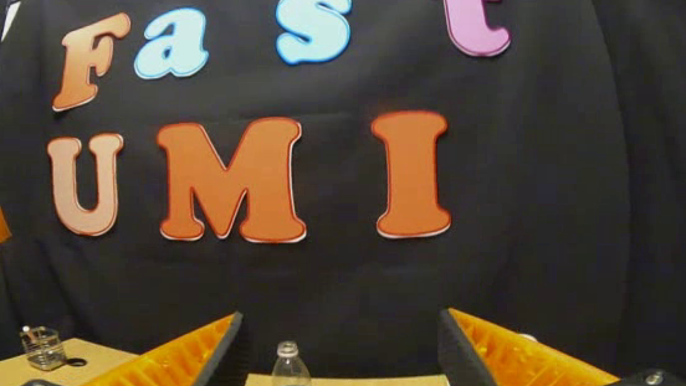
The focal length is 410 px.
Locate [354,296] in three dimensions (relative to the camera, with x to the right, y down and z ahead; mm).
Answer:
(26, 258, 846)

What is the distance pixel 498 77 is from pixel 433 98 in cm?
16.8

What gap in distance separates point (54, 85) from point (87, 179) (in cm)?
36.8

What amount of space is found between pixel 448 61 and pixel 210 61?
559mm

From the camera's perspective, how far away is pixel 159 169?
0.867m

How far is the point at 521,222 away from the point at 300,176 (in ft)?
1.627

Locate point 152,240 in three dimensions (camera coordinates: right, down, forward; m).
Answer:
(-0.454, 0.140, 0.873)

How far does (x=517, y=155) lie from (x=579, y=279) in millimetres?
363

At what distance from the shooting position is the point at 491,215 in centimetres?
81.6

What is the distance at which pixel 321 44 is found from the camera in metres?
0.836

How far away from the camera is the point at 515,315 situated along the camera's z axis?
80.8 centimetres

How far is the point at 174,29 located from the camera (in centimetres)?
87.5

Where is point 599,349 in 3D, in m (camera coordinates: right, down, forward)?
(0.623, 0.464, 0.764)

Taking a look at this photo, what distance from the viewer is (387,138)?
83.6cm

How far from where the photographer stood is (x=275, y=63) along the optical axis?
84.9cm

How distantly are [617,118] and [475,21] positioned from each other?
1.436 ft

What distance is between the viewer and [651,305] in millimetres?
661

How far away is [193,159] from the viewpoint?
33.83 inches
